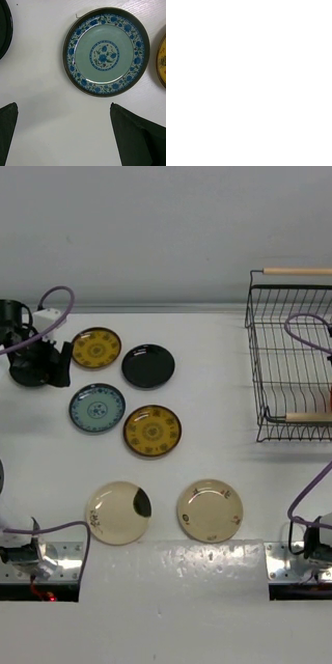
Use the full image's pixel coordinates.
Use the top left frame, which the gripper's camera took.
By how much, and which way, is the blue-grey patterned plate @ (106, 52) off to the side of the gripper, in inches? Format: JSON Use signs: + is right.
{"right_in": 2.8}
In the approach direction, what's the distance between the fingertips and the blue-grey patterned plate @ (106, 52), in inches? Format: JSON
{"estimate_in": 5.8}
